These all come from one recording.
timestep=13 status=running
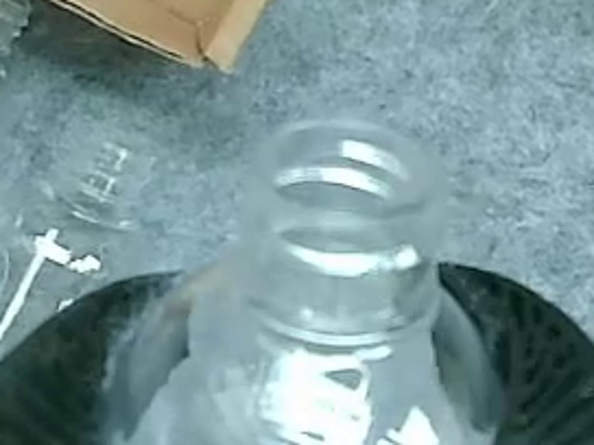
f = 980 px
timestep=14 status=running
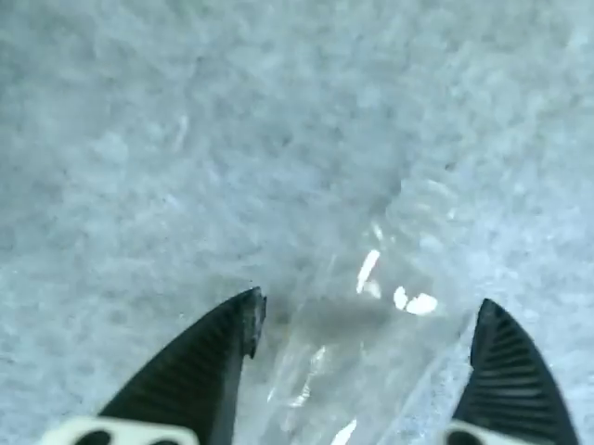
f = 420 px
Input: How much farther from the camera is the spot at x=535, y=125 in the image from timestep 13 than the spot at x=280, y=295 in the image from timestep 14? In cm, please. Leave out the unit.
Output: 10.5
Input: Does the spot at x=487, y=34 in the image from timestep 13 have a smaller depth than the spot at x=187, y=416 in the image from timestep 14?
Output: No.
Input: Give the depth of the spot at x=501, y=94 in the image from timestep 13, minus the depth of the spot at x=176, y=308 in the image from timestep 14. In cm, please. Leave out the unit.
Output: 9.7
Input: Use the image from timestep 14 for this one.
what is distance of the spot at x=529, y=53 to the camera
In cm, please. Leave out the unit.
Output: 9.8
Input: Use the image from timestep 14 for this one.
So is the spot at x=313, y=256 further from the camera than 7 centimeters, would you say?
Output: Yes.
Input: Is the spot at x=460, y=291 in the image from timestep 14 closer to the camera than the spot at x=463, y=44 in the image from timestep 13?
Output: Yes.
